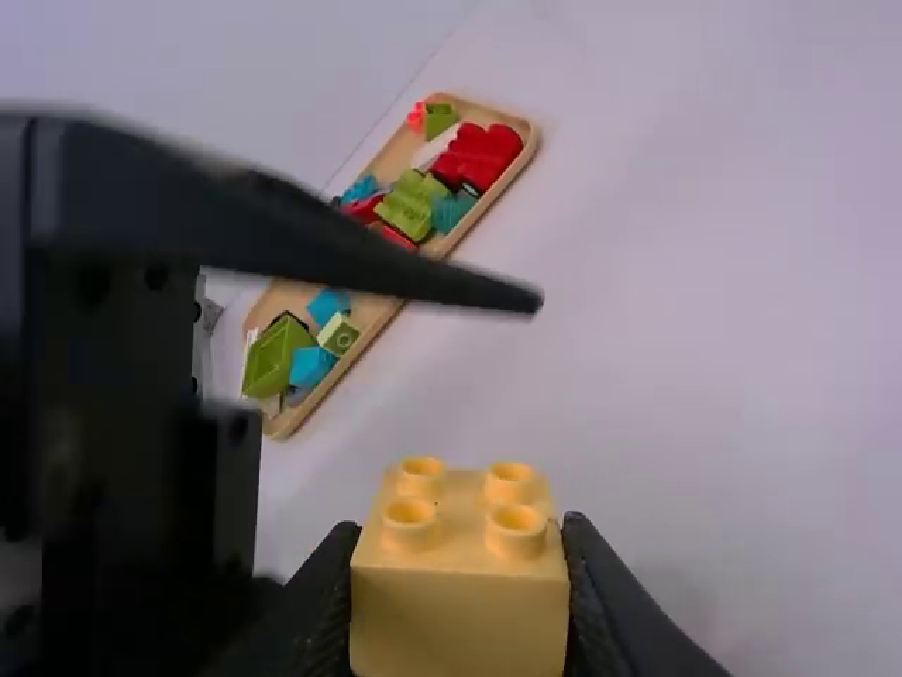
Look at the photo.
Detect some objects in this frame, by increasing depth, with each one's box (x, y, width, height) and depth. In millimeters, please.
1. red toy block: [430, 123, 93, 69]; 477 mm
2. blue toy block: [431, 190, 45, 44]; 478 mm
3. blue toy block: [289, 346, 49, 46]; 485 mm
4. green toy block: [317, 313, 42, 44]; 487 mm
5. green toy block: [383, 189, 48, 24]; 516 mm
6. green toy block: [242, 315, 74, 84]; 529 mm
7. green toy block: [423, 103, 35, 38]; 589 mm
8. red toy block: [406, 100, 18, 33]; 633 mm

